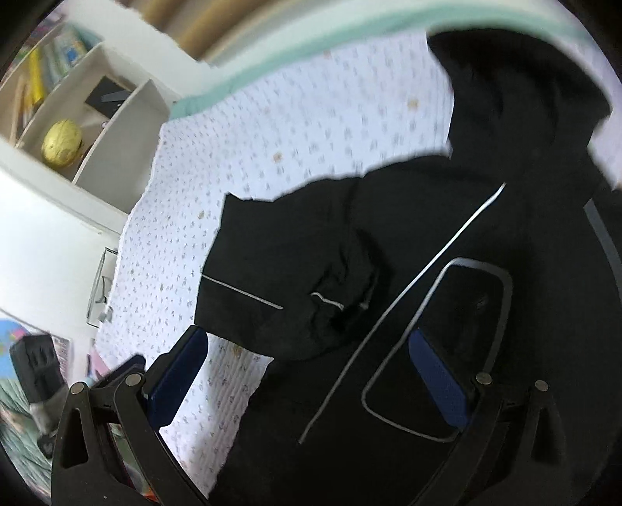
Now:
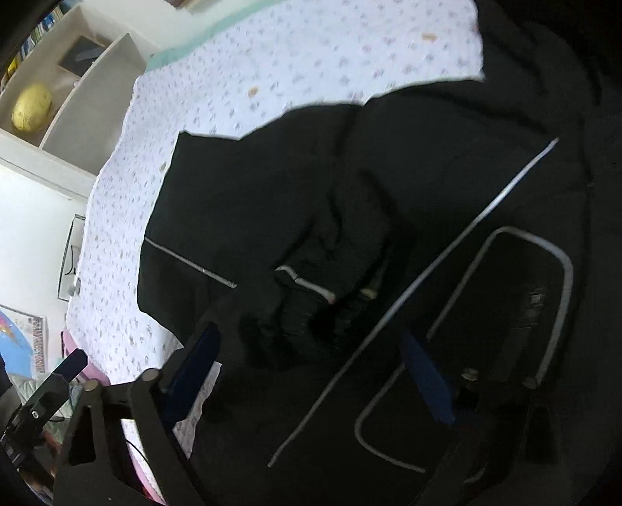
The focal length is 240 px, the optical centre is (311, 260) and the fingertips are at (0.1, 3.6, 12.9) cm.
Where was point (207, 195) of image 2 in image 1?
[251, 244]
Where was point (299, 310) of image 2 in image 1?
[325, 313]
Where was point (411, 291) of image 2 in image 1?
[394, 305]
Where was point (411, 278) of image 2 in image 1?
[390, 295]
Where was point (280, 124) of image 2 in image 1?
[304, 193]
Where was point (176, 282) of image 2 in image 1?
[237, 308]
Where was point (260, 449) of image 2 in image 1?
[293, 427]
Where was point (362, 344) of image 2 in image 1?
[364, 340]
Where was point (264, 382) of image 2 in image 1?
[295, 369]
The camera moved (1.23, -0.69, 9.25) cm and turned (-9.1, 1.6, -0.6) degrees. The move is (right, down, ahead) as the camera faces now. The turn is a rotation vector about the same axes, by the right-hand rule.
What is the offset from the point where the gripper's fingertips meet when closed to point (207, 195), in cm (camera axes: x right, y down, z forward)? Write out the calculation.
Same point in image 1: (251, 244)
Lens distortion: too large to triangulate
Estimated depth: about 20.4 cm
Right of the camera: about -9.8 cm
Down from the camera: about -6.0 cm
From the fingertips = (right, down, depth) - fingertips = (-9.8, -6.0, 20.4) - (0.1, 3.6, 12.9) = (-9.9, -9.6, 7.5) cm
Would closing now pinch that exact spot? no
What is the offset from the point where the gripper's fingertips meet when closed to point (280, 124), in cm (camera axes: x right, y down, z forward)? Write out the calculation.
Same point in image 1: (304, 193)
Lens distortion: too large to triangulate
Estimated depth: about 19.8 cm
Right of the camera: about -2.9 cm
Down from the camera: about -12.6 cm
From the fingertips = (right, down, depth) - fingertips = (-2.9, -12.6, 19.8) - (0.1, 3.6, 12.9) = (-3.0, -16.2, 6.9) cm
Would closing now pinch that exact spot? no
